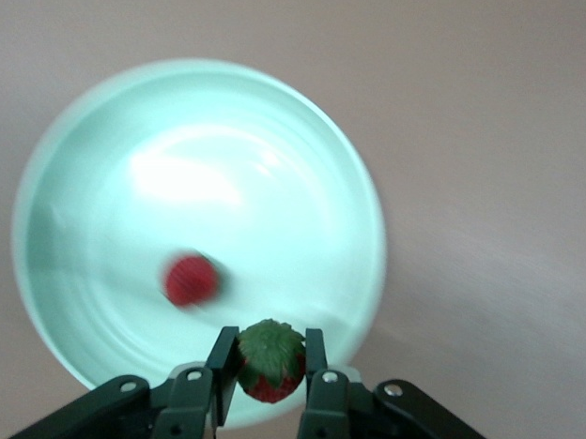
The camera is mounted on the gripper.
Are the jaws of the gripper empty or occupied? Occupied
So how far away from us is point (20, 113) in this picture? Approx. 8.8 inches.
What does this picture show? A black gripper holds a strawberry over the edge of a round mint-green dish that has another small red fruit on it.
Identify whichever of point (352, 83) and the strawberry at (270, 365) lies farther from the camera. Point (352, 83).
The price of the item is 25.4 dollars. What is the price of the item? 25.4 dollars
